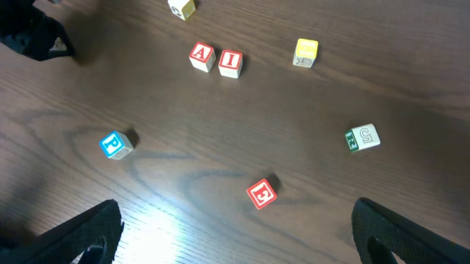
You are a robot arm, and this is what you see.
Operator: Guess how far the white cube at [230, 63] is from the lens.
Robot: About 36.1 centimeters.
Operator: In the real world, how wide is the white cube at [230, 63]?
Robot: Around 3.4 centimeters across.
